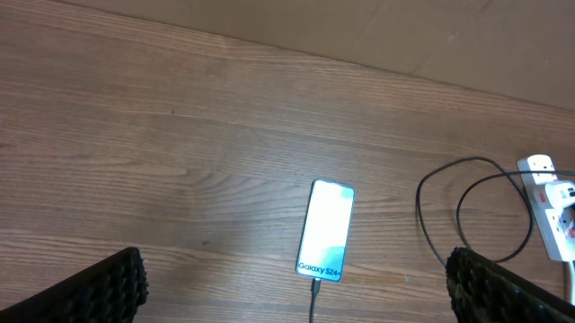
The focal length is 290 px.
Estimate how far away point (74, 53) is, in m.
0.474
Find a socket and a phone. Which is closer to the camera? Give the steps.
Socket: pixel (553, 219), depth ≈ 56.0 cm
Phone: pixel (328, 219), depth ≈ 49.1 cm
Comparison: 49.1 < 56.0
Closer: phone
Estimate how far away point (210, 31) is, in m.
0.529
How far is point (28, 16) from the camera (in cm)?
47.2
